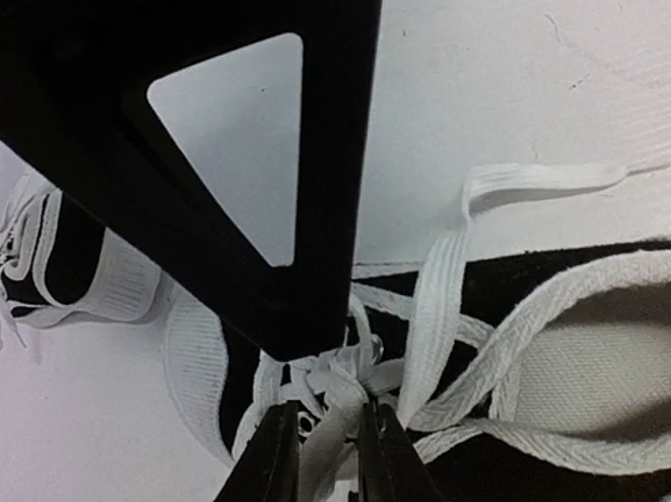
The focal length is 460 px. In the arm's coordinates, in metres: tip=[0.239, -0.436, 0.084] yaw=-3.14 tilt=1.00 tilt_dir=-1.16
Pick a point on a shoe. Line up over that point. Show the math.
Shoe: pixel (53, 264)
Where the gripper would land: (449, 403)
Gap right in the image ≈ -0.177 m
Gap up in the image ≈ 0.058 m
Image right, in the arm's axes = (cos(yaw), sin(yaw)) = (cos(-3.14), sin(-3.14)) = (-1.000, -0.002)
Image up, in the arm's axes = (-sin(yaw), cos(yaw)) = (0.002, -1.000)
Move = gap right × image right + gap up × image up = -0.177 × (-1.000, -0.002) + 0.058 × (0.002, -1.000) = (0.177, -0.058) m
New position = tip + move = (0.239, -0.436) + (0.177, -0.058) = (0.416, -0.494) m
Length of the move = √(0.177² + (-0.058)²) = 0.186 m
Already lined up (within 0.02 m)? 0.186 ≥ 0.02, so no
